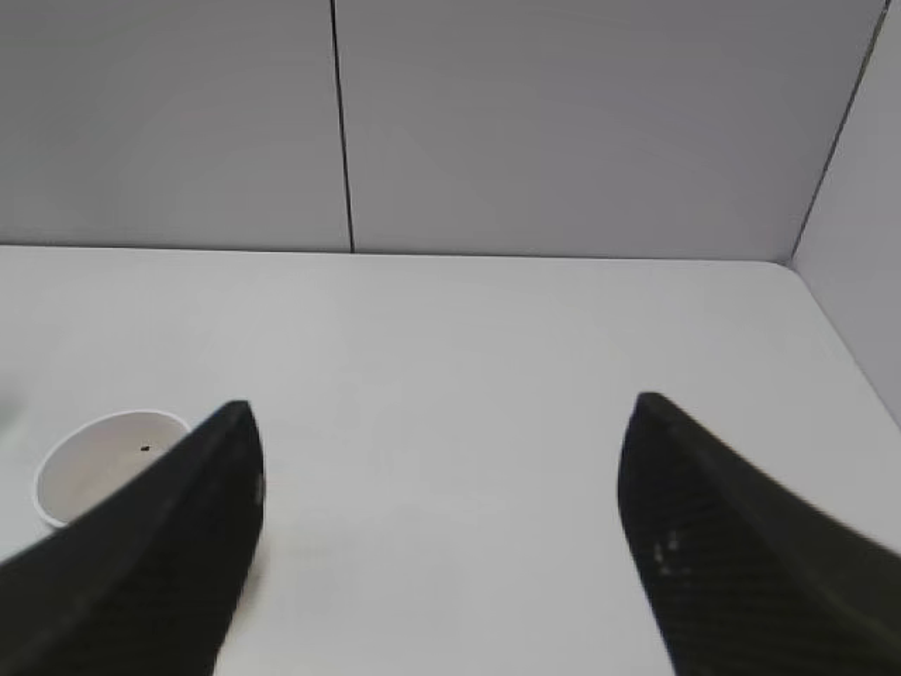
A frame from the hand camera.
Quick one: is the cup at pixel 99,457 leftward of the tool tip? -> yes
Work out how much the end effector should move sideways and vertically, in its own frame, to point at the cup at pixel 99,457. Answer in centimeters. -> left: 16.8 and down: 13.3
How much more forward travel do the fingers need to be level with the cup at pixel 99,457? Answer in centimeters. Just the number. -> 18.7
